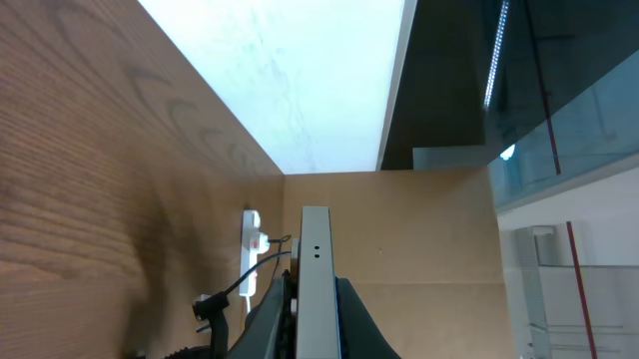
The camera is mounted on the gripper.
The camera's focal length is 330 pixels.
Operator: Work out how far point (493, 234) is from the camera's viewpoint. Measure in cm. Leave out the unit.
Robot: 112.6
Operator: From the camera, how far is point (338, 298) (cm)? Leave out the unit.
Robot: 7.9
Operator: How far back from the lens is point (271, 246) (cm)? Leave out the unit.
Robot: 107.1
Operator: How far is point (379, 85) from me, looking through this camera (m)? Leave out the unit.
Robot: 0.654
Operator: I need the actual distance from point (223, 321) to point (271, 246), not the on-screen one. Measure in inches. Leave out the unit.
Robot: 26.0
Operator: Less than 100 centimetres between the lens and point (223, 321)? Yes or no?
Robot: yes
